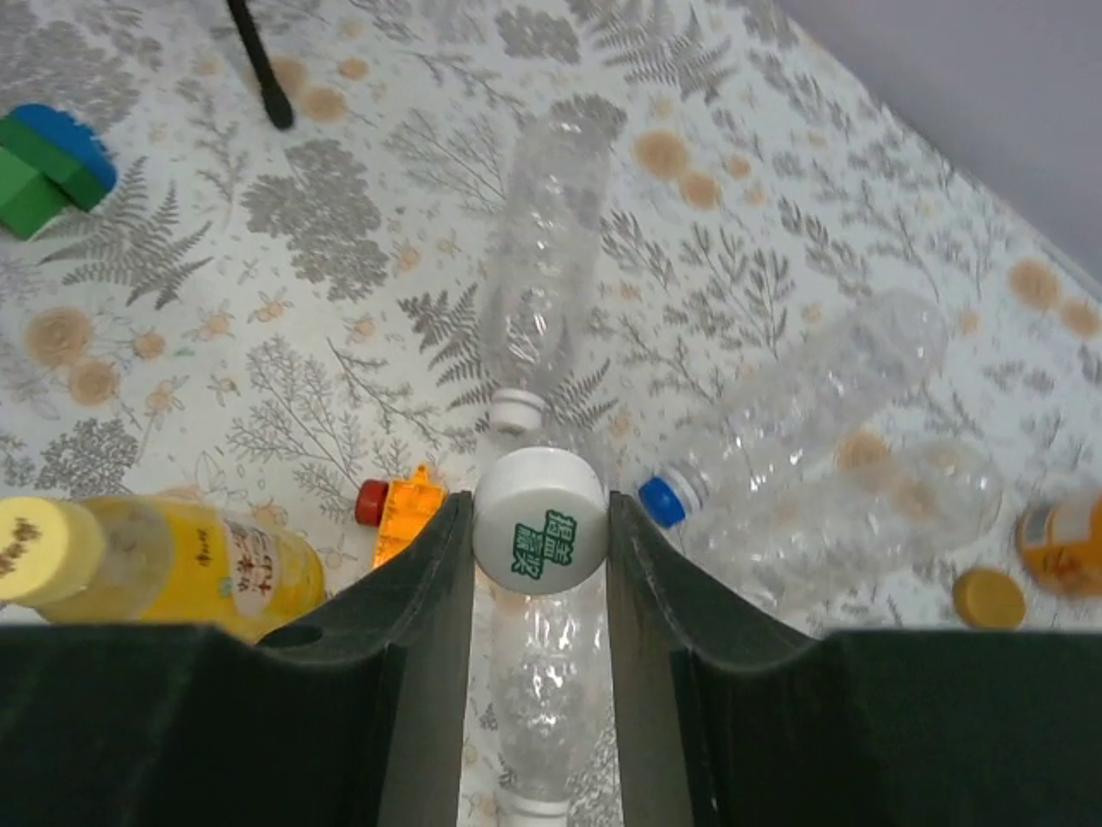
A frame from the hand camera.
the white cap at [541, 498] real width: 3 centimetres
